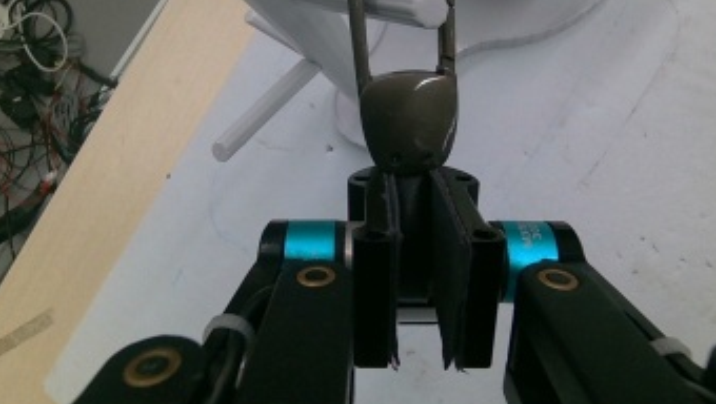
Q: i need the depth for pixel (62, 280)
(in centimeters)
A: 37.1
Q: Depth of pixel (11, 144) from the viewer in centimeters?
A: 108.6
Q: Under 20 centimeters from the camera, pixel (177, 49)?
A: No
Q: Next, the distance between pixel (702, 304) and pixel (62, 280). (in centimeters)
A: 45.3
